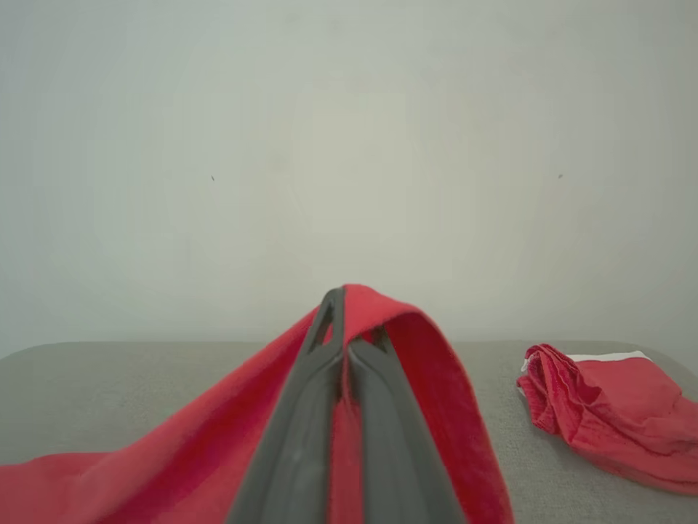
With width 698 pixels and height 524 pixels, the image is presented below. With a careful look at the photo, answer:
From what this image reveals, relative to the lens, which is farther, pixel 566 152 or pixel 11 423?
pixel 566 152

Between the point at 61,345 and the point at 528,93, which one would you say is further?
the point at 61,345

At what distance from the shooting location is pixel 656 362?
1.384 ft

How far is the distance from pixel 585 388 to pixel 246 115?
0.60 meters

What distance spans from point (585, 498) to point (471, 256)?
1.285 ft

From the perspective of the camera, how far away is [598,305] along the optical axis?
0.57 metres

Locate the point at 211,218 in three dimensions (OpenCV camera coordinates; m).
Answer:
(-0.250, -0.079, 0.666)

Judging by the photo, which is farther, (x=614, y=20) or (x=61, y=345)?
(x=61, y=345)

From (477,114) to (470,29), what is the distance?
0.11 m

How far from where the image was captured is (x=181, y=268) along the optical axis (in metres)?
0.71

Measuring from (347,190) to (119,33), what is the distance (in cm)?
45.5

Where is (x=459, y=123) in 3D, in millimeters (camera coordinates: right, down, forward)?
(166, -209, 544)

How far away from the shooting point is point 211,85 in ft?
1.98

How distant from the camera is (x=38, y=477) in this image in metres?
0.29

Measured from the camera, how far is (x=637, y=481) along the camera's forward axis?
25.7cm

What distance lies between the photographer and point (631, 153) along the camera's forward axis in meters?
0.51

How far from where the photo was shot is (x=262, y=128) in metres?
0.60

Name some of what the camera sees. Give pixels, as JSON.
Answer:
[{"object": "garment", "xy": [445, 398]}]
